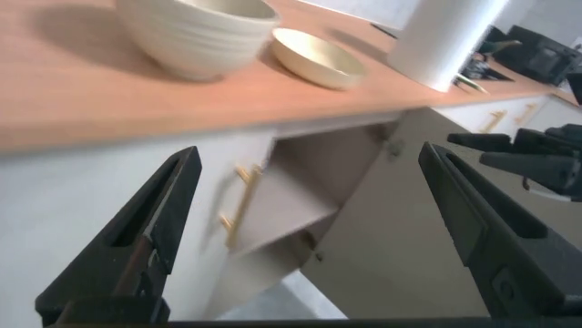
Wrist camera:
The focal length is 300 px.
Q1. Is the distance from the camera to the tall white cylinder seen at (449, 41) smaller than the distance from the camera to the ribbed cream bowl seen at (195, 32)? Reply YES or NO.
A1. NO

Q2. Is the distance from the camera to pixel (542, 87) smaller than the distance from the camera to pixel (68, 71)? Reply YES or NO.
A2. NO

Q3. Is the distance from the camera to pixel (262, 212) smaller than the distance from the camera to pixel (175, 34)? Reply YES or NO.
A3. NO

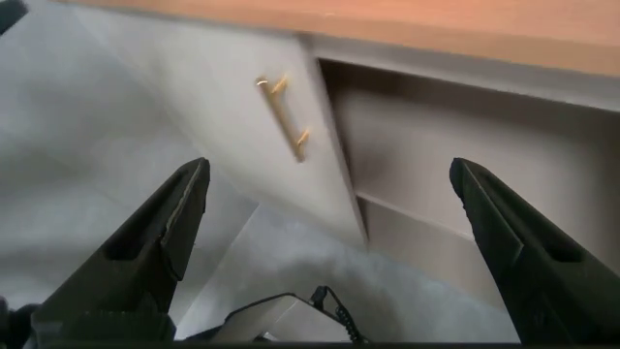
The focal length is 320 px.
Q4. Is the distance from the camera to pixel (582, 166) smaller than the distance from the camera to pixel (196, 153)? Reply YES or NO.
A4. YES

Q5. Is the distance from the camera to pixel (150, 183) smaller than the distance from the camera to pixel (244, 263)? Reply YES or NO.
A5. YES

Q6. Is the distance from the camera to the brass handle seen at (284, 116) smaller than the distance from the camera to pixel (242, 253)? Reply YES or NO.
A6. YES

